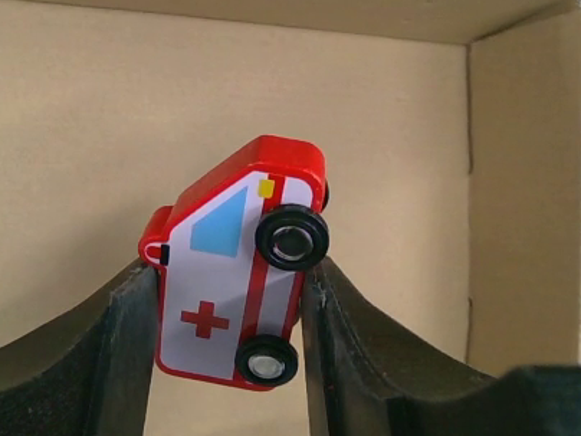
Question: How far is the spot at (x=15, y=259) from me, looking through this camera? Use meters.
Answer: 0.197 meters

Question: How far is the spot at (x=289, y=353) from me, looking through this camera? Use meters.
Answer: 0.141 meters

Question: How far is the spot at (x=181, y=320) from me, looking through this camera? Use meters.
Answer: 0.142 meters

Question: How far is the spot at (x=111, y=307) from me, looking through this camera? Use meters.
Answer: 0.103 meters

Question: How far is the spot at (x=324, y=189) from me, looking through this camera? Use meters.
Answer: 0.138 meters

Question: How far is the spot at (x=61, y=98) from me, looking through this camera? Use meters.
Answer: 0.200 meters

